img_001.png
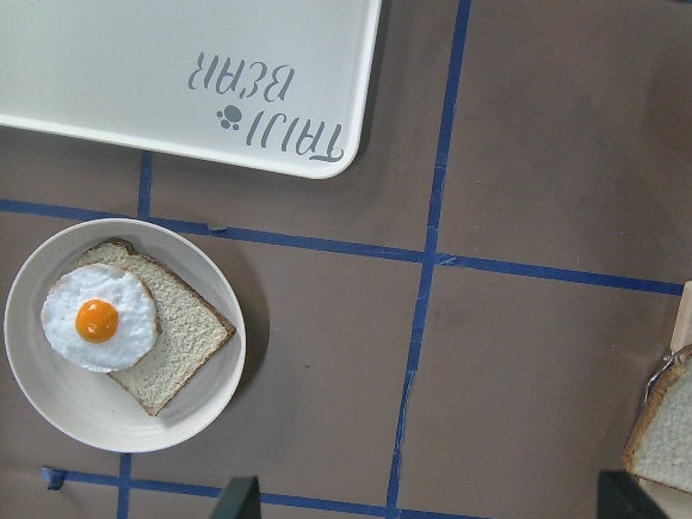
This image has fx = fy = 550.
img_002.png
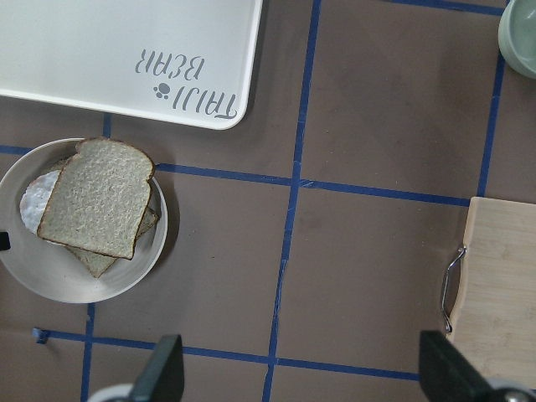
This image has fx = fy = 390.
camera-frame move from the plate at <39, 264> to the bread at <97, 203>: 0.091 meters to the right, 0.078 meters up and 0.037 meters back
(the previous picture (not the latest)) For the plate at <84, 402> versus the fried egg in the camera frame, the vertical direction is down.
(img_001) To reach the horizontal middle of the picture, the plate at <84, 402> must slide right.
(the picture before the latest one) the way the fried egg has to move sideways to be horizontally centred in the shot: right.
